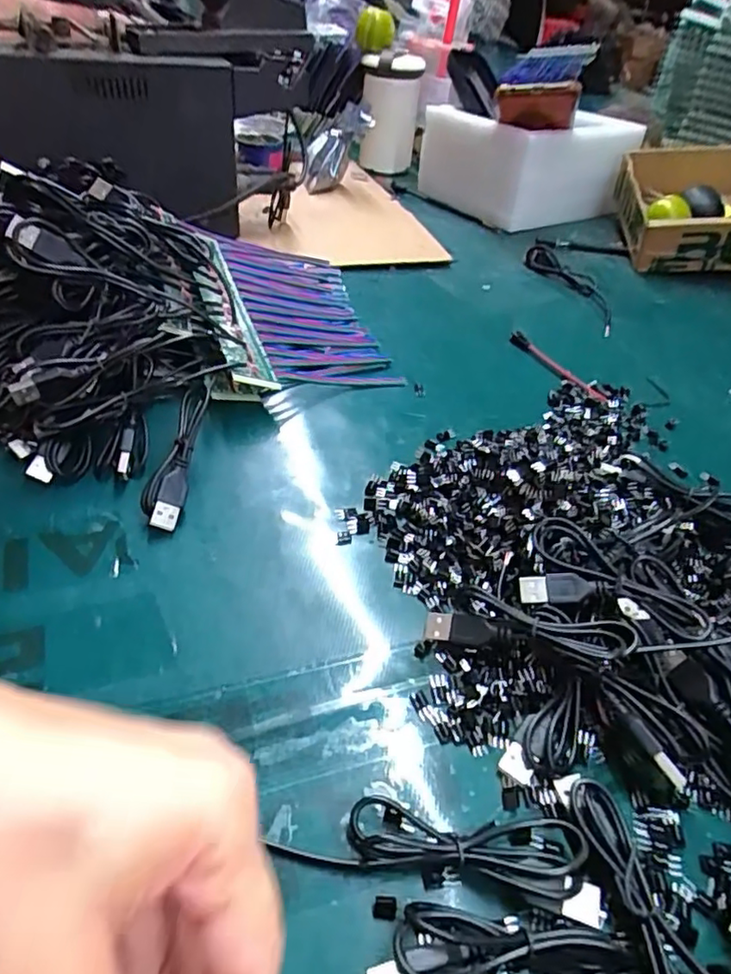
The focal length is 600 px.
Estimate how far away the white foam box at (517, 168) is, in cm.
70.2
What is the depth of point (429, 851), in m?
0.204
